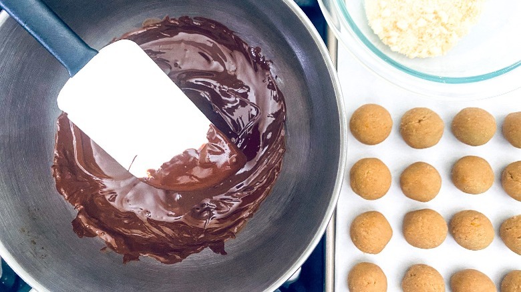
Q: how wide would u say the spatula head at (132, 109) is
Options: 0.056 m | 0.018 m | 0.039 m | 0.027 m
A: 0.056 m
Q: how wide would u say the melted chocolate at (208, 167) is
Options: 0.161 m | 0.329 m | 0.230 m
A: 0.161 m
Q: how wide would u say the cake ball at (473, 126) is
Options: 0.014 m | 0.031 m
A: 0.031 m
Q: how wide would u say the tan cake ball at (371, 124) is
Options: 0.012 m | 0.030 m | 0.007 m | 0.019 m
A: 0.030 m
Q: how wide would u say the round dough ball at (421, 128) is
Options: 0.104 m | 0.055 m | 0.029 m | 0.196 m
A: 0.029 m
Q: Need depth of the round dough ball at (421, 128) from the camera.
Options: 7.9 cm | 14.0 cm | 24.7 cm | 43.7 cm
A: 43.7 cm
